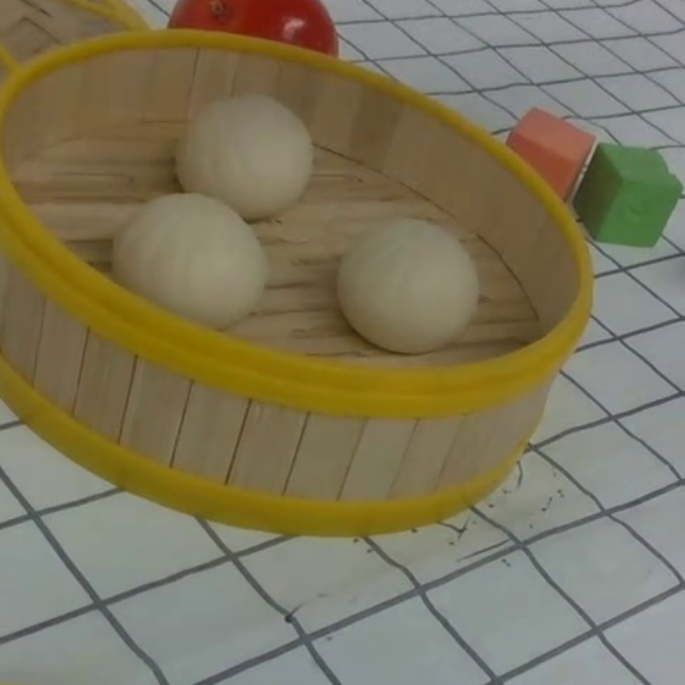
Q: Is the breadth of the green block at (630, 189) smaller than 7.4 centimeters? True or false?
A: true
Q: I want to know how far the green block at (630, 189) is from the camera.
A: 61.4 centimeters
